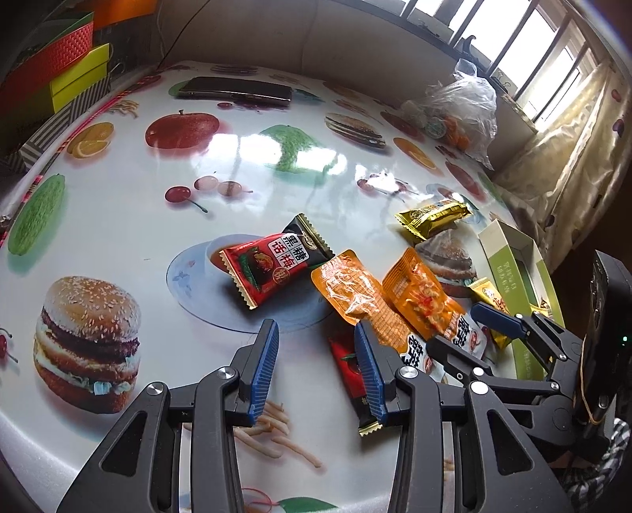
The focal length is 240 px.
Estimate how far the red-and-black sachet @ (277, 261) lies from point (184, 245) in the physical scene.
6.4 cm

For this image, determine the depth of the red-and-black sachet @ (277, 261).
14.4 cm

Estimate depth: point (180, 337).
11.6 cm

